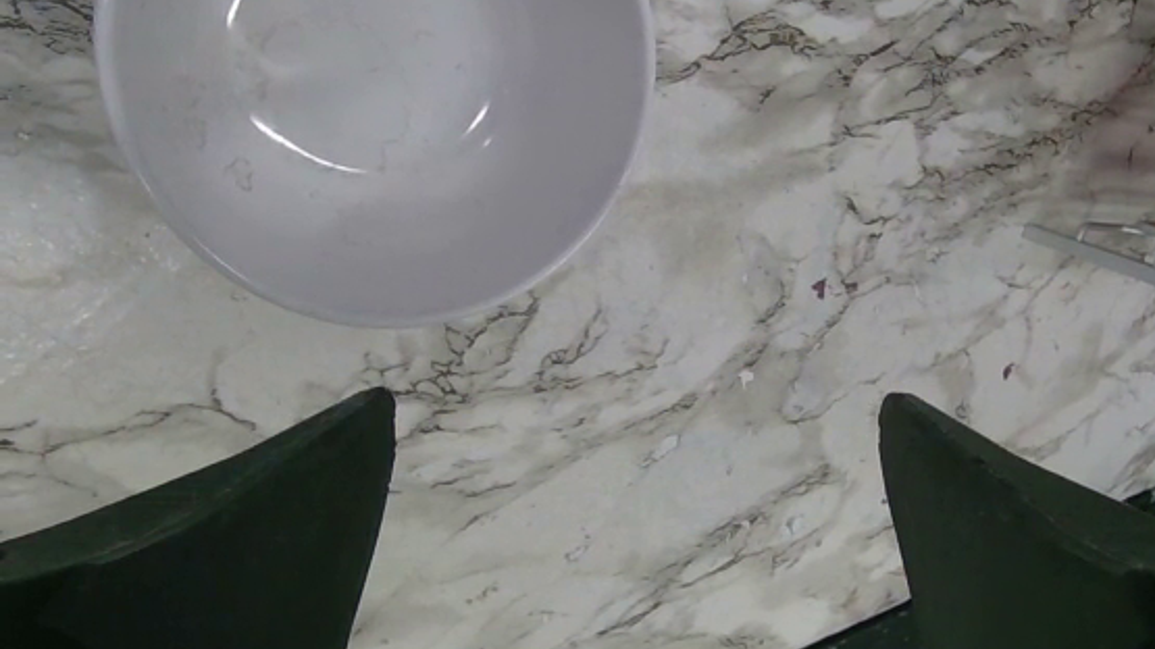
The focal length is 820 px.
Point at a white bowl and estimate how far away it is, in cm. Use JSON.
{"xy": [375, 48], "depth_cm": 20.4}
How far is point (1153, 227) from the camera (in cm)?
42.6
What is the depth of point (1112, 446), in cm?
51.5
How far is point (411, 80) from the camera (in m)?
0.21
